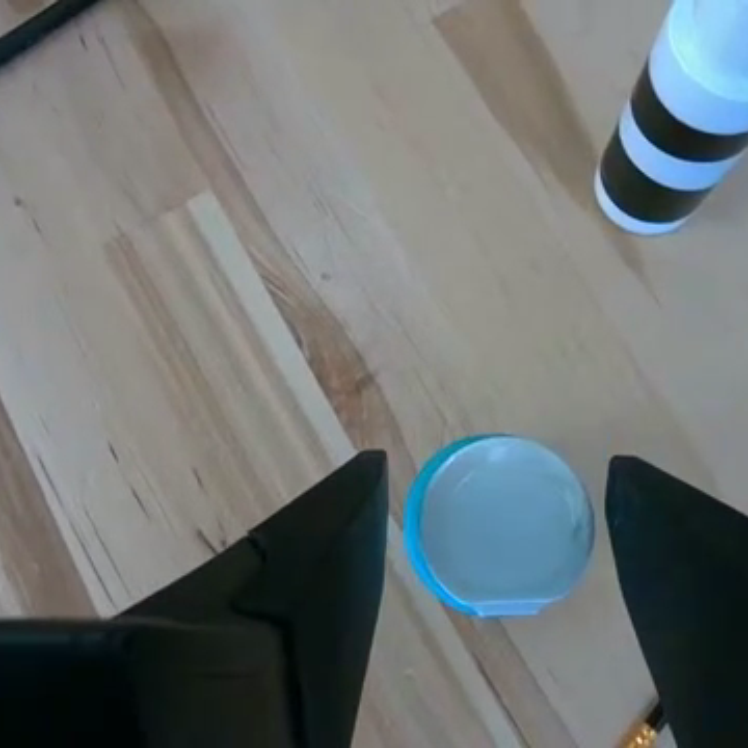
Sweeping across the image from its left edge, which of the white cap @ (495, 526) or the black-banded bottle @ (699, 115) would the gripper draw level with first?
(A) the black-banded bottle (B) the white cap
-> B
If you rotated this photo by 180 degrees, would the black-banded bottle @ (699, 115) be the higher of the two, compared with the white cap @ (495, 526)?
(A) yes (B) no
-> B
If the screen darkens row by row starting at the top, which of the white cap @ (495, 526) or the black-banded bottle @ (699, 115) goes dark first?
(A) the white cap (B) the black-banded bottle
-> B
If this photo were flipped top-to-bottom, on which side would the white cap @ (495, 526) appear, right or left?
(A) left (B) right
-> B
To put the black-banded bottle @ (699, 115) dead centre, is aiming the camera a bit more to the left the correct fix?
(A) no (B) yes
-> A
